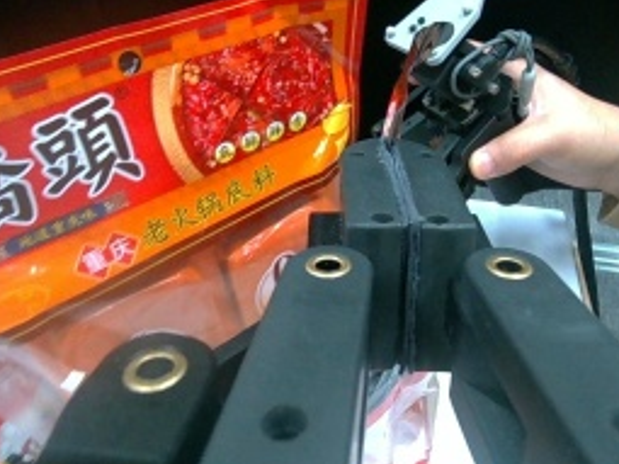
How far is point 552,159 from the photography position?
322 millimetres

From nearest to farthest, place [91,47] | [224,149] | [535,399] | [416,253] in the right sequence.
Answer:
[535,399] < [416,253] < [91,47] < [224,149]

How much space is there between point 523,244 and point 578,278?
51 millimetres

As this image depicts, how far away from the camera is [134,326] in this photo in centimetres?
21.2

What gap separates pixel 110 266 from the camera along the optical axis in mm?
199

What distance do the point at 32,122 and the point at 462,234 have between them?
0.142 metres

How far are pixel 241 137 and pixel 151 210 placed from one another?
4.5 centimetres

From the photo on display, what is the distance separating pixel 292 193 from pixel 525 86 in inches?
6.80

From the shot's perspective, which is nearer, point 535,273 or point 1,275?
point 535,273

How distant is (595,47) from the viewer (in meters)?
0.749

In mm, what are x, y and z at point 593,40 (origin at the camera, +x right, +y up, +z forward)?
(426, 288, 744)

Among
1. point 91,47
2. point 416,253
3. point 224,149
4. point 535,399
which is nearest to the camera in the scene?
point 535,399

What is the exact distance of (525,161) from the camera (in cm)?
31.0

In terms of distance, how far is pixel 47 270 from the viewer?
188 millimetres

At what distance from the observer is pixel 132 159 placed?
191 mm

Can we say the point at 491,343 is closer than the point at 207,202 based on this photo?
Yes

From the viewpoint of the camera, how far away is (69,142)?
0.177 metres

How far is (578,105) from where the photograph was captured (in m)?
0.316

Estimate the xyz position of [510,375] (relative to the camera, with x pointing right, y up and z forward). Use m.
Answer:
(0.025, -0.017, 0.063)

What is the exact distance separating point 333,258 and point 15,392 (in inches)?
8.70

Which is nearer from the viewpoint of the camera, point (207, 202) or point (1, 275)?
point (1, 275)

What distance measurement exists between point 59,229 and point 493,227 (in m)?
0.352

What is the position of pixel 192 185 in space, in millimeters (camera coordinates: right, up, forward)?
(-45, 18, 209)
